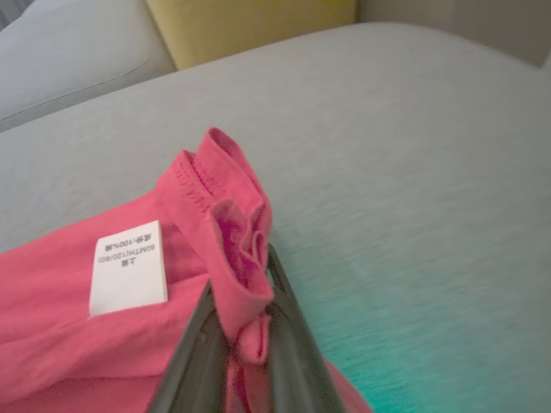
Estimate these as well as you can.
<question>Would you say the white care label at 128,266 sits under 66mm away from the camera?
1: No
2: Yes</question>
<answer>1</answer>
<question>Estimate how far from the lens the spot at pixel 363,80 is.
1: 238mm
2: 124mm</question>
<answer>1</answer>
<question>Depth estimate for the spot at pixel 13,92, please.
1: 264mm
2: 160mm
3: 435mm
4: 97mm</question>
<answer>3</answer>
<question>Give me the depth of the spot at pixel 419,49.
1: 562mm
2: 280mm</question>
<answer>2</answer>
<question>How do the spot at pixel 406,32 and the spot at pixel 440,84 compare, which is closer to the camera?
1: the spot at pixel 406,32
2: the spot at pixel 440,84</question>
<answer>2</answer>
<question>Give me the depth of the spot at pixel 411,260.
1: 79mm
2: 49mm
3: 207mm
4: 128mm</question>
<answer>4</answer>
